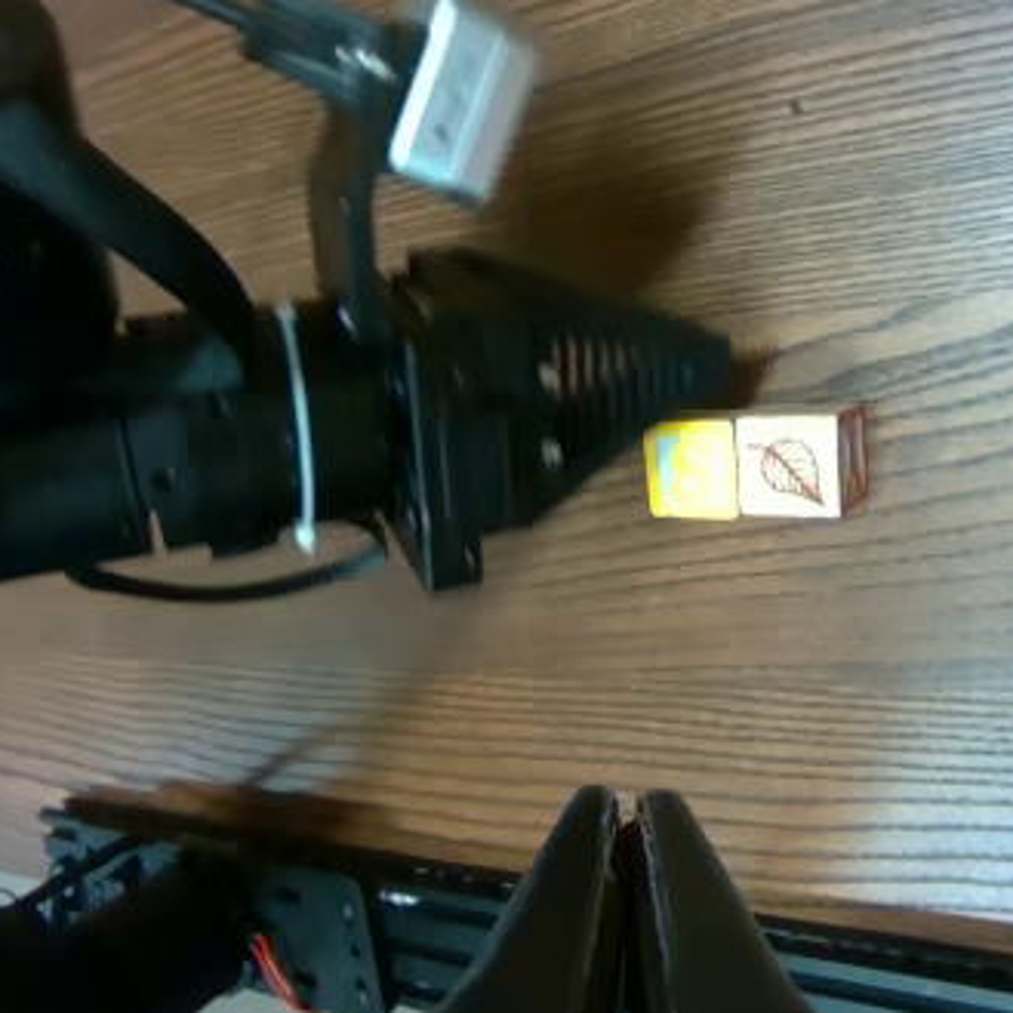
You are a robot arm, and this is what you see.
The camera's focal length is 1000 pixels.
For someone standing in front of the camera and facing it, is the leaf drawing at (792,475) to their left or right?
Left.
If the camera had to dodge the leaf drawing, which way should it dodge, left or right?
Left.
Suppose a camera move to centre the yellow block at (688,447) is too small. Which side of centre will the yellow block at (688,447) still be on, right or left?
Right.
